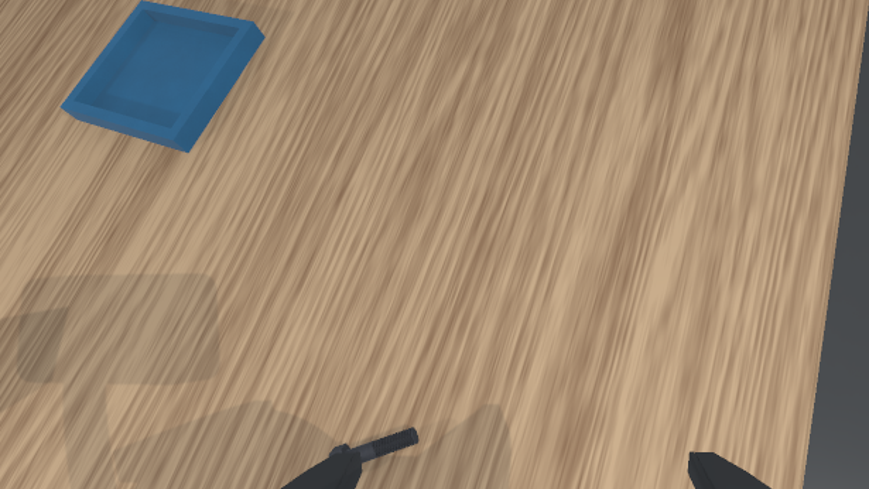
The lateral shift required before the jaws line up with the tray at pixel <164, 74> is 0.24 m left.
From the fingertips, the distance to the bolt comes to 0.12 m.
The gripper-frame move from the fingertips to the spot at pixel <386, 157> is 0.08 m left, 0.06 m up and 0.20 m forward.
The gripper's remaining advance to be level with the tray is 0.28 m.
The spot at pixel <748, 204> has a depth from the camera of 0.27 m.
